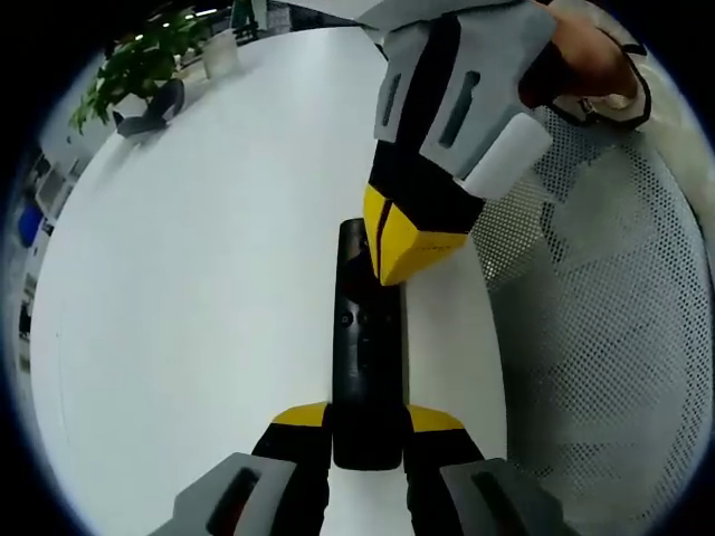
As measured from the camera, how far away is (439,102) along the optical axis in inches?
2.48

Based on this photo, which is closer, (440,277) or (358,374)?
(358,374)

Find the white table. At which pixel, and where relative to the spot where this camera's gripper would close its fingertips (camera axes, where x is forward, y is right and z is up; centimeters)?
(190, 313), offset (1.3, -13.0, 3.0)

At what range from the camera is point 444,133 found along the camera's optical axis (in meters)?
0.058

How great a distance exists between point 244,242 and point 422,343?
14.5 centimetres

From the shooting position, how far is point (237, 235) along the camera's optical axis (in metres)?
0.160

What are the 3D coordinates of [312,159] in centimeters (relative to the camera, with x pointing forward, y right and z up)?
(19.0, -5.3, 11.6)

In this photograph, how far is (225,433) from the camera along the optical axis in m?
0.112

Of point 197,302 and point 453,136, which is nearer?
point 453,136

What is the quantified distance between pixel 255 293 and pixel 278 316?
2.4 centimetres

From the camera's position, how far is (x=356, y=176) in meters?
0.183

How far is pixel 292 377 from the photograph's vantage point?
0.129 m

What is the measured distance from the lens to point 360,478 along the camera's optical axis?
10.9cm

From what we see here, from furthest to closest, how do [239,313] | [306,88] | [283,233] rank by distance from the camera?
1. [306,88]
2. [283,233]
3. [239,313]

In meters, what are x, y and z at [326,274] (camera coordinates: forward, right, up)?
(0.152, -0.028, 0.008)

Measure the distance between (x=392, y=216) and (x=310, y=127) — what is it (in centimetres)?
20.1

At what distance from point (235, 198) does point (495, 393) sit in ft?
0.833

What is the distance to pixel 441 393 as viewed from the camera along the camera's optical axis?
13.0 cm
